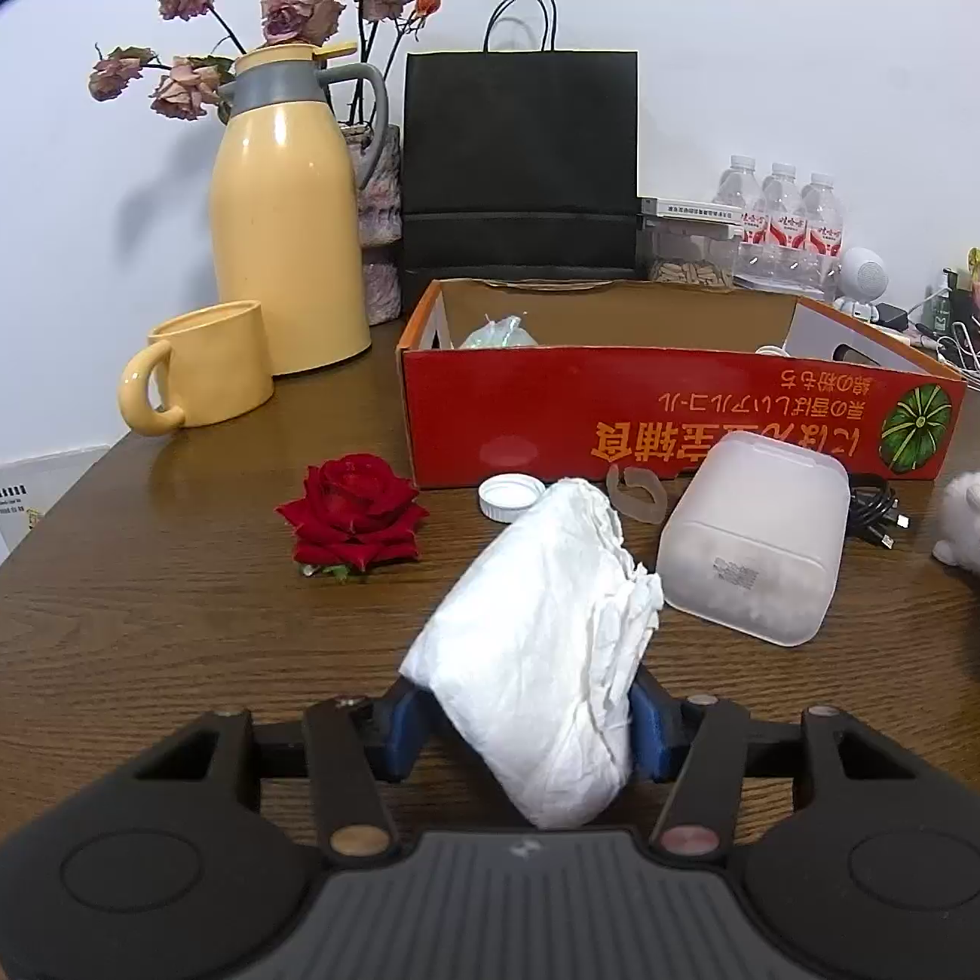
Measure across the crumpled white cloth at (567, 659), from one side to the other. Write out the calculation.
True span ≈ 5.3 cm
Edges: (473, 562), (630, 724)
Apparent span = √((630 - 473)² + (724 - 562)²) = 226 px
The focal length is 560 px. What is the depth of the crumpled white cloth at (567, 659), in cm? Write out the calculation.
Distance from the camera = focal length · true span / apparent span = 560 · 5.3 / 226 = 13.1 cm
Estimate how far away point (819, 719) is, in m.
0.09
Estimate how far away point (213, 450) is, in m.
0.33
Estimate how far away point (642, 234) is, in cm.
55.5
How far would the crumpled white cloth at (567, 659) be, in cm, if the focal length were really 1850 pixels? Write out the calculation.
Distance from the camera = focal length · true span / apparent span = 1850 · 5.3 / 226 = 43.4 cm
